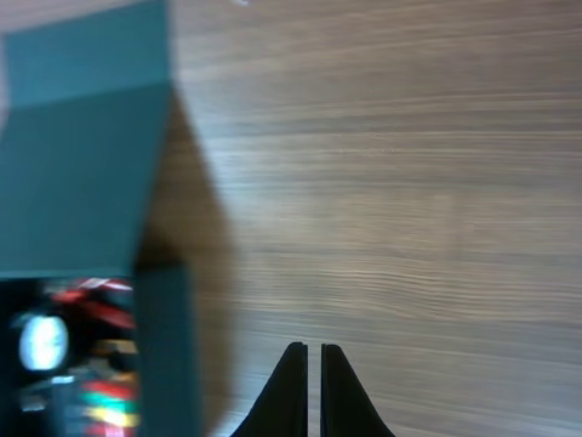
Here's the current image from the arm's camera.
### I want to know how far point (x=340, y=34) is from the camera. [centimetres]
Somewhere near 31.7 centimetres.

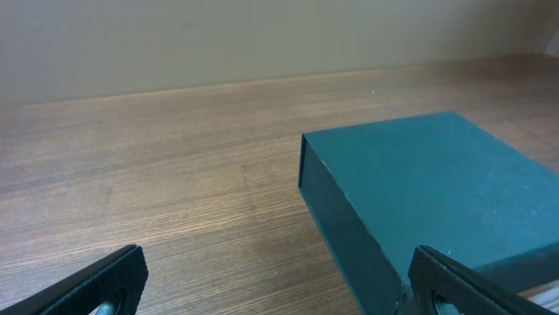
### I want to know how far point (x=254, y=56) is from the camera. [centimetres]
Somewhere near 59.6 centimetres.

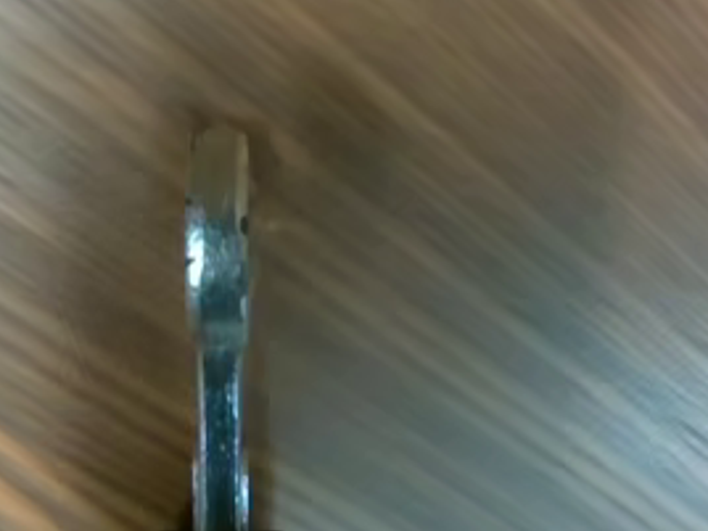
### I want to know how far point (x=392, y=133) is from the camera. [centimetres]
Somewhere near 8.5 centimetres.

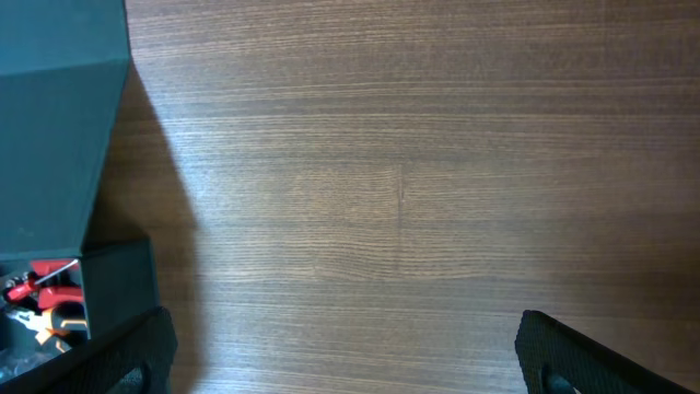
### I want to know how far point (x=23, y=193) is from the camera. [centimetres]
Somewhere near 27.6 centimetres.

